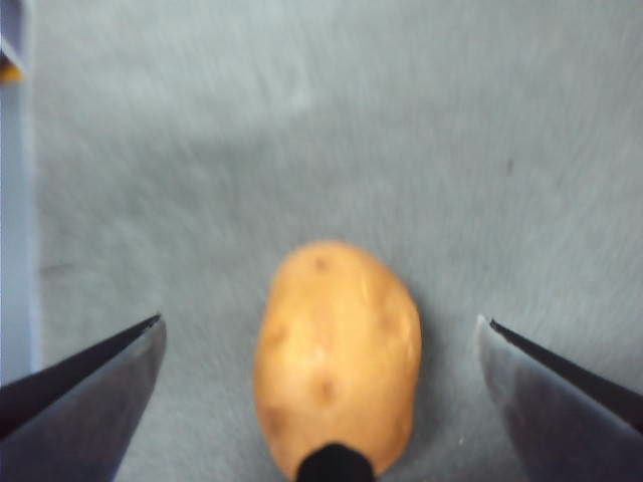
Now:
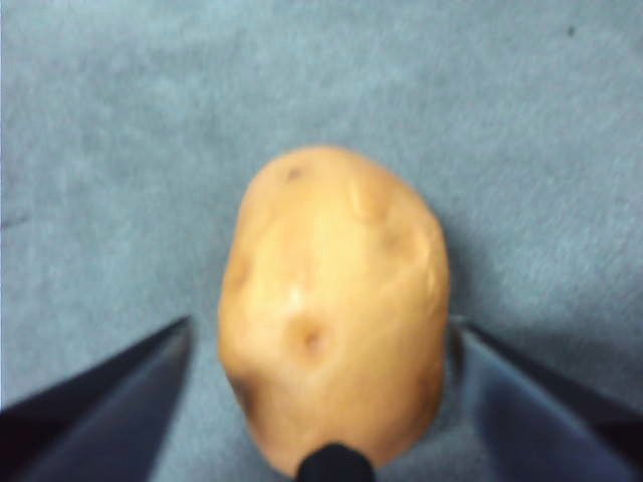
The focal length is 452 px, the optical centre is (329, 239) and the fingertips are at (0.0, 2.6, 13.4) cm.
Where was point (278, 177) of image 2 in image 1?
[308, 265]
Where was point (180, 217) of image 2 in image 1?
[204, 278]
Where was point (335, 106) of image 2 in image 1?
[332, 203]
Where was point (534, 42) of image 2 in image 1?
[483, 171]
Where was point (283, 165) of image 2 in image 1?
[311, 256]
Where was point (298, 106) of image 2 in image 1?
[304, 199]
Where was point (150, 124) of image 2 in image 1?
[184, 199]
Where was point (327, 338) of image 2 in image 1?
[339, 386]
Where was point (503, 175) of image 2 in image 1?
[453, 268]
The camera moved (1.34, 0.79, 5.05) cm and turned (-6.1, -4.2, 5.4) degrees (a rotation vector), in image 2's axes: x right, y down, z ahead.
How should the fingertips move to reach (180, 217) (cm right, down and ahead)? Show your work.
Same point in image 1: (204, 278)
Lens distortion: small
Corrected for the turn = (204, 278) rotated by (6.1, 4.2, -5.4) degrees = (241, 239)
Shift in x = 241 − 180 = 61 px
Pixels from centre = 241 − 329 = -88 px
Depth = (focal length × move right − pixels from centre × move ahead) / shift = (452 × 1.34 − (-88) × 5.05) / 61 = (605.68 − (-444.4)) / 61 = 1050.08 / 61 = 17.2 cm
Right of the camera = (x − centre x) × depth / focal length = (180 − 329) × 17.2 / 452 = -5.7 cm
Down from the camera = (y − centre y) × depth / focal length = (217 − 239) × 17.2 / 452 = -0.8 cm
From the fingertips = (right, down, depth) − fingertips = (-5.7, -0.8, 17.2) − (0.0, 2.6, 13.4) = (-5.7, -3.4, 3.8) cm
Would closing now pinch that exact spot? no
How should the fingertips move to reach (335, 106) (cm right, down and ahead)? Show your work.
Same point in image 1: (332, 203)
Lens distortion: small
Corrected for the turn = (332, 203) rotated by (6.1, 4.2, -5.4) degrees = (360, 152)
Shift in y = 152 − 106 = 46 px
Pixels from centre = 152 − 239 = -87 px
Depth = (focal length × move down − pixels from centre × move ahead) / shift = (452 × 0.79 − (-87) × 5.05) / 46 = (357.08 − (-439.35)) / 46 = 796.43 / 46 = 17.3 cm
Right of the camera = (x − centre x) × depth / focal length = (335 − 329) × 17.3 / 452 = 0.2 cm
Down from the camera = (y − centre y) × depth / focal length = (106 − 239) × 17.3 / 452 = -5.1 cm
From the fingertips = (right, down, depth) − fingertips = (0.2, -5.1, 17.3) − (0.0, 2.6, 13.4) = (0.2, -7.7, 3.9) cm
Would closing now pinch that exact spot? no
